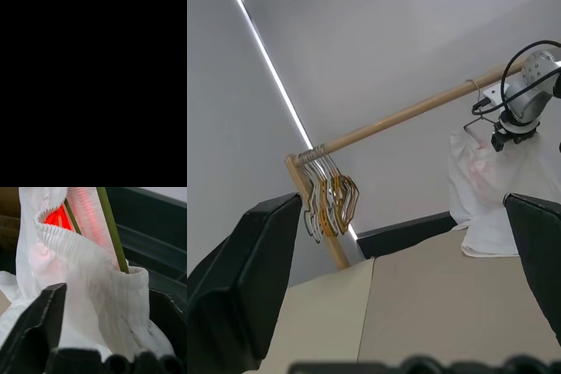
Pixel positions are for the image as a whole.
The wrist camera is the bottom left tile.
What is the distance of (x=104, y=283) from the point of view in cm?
7.7

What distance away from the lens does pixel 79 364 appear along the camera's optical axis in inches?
2.04

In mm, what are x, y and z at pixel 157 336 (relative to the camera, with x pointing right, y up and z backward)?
(28, -24, -67)

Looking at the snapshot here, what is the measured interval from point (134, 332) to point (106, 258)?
1.48 inches

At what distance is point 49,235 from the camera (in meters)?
0.10

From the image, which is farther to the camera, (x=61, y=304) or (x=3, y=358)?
(x=61, y=304)

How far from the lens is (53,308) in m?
0.07

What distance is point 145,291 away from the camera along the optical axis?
2.64 inches

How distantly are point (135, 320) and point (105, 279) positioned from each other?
0.95 inches

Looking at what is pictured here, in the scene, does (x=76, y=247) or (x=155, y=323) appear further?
(x=76, y=247)

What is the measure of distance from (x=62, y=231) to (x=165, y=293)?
0.07 metres

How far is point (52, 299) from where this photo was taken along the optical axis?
0.236 ft

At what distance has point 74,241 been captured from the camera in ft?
0.33

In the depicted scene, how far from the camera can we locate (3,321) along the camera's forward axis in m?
0.27

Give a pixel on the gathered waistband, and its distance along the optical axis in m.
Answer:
(87, 249), 0.096 m

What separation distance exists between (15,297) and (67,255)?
227 millimetres

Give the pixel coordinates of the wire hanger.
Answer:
(111,226)

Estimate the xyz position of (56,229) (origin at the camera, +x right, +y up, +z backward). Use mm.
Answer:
(-24, 33, -99)
